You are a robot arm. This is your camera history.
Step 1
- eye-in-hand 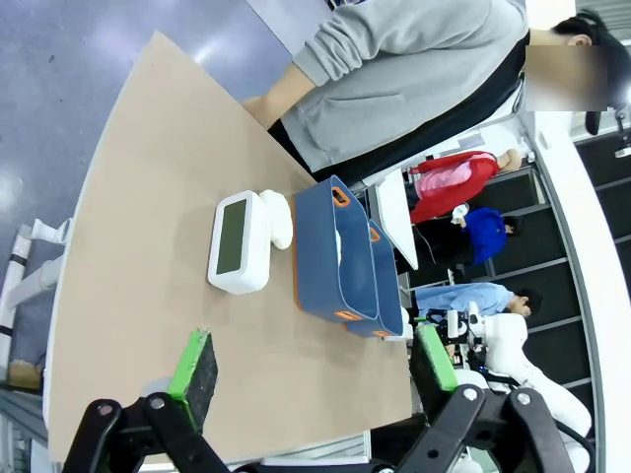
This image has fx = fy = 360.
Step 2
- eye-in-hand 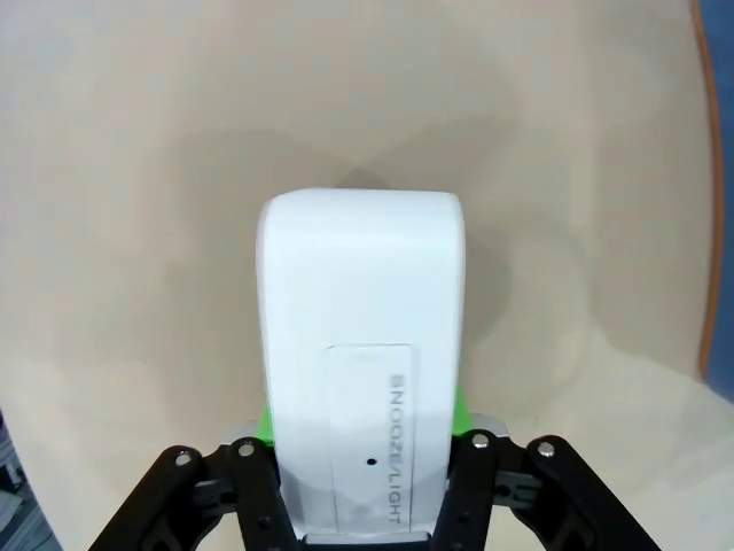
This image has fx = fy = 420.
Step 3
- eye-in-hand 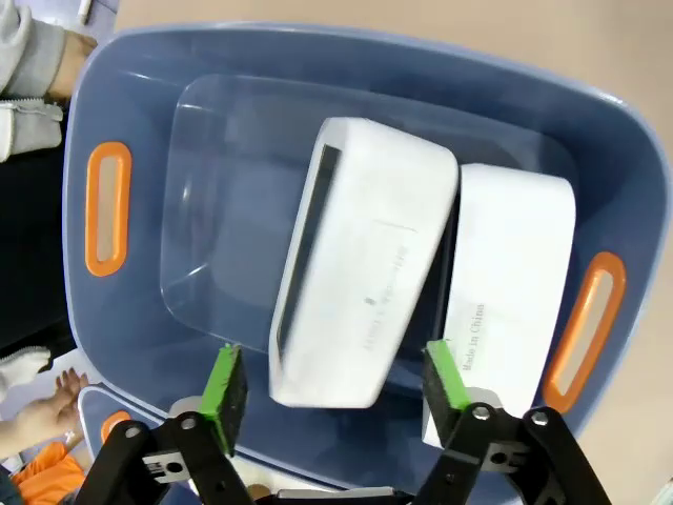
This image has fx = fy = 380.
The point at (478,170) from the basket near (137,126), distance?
about 194 mm
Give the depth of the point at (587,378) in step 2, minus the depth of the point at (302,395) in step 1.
-399 mm
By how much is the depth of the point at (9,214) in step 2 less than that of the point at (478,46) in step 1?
452 mm
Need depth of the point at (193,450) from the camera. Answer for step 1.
about 75 mm
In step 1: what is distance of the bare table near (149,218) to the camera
about 401 mm
